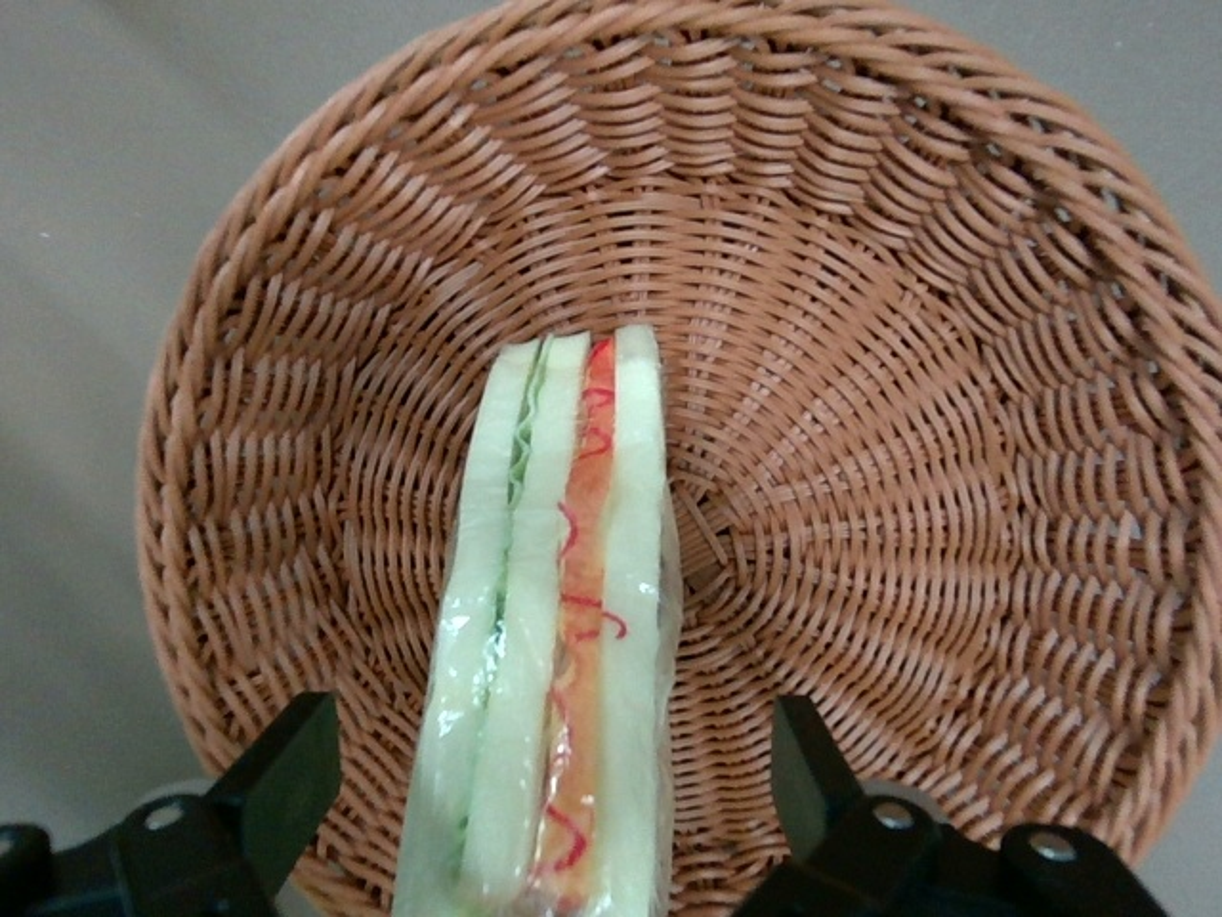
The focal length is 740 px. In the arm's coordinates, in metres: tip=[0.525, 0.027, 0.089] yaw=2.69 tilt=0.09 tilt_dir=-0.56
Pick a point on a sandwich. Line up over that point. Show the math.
Sandwich: at (560, 631)
Going straight down, the gripper lands at: (561, 705)
Gap right in the image ≈ 0.000 m
Gap up in the image ≈ 0.018 m
Image right, in the arm's axes = (cos(yaw), sin(yaw)) = (cos(2.69), sin(2.69)) = (-0.900, 0.436)
Image up, in the arm's axes = (-sin(yaw), cos(yaw)) = (-0.436, -0.900)
Move = gap right * image right + gap up * image up = 0.000 * (-0.900, 0.436) + 0.018 * (-0.436, -0.900) = (-0.008, -0.016) m
Goal = tip + move = (0.525, 0.027) + (-0.008, -0.016) = (0.517, 0.011) m
Distance to move = sqrt((-0.008)^2 + (-0.016)^2) = 0.018 m
Lined up before the move (within 0.02 m)? 0.018 < 0.02, so yes
